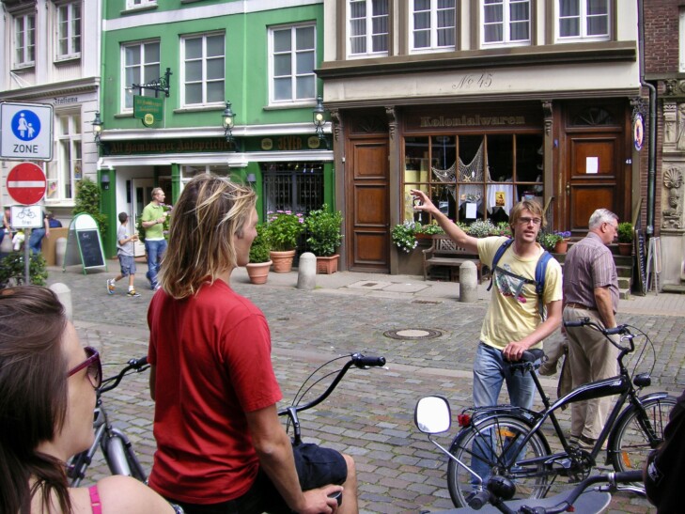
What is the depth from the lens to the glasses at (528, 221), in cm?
439.3
